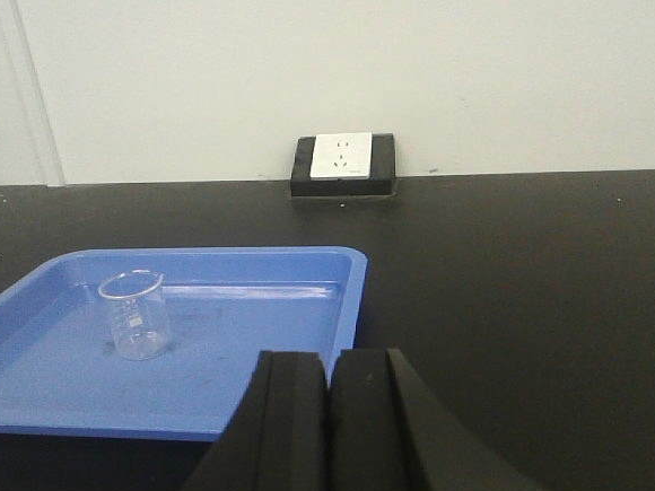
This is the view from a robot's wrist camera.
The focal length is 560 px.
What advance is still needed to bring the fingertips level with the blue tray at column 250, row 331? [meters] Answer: Still 0.314 meters.
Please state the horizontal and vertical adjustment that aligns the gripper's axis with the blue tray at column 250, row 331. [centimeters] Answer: The gripper should go 6.3 centimeters left and 16.8 centimeters down.
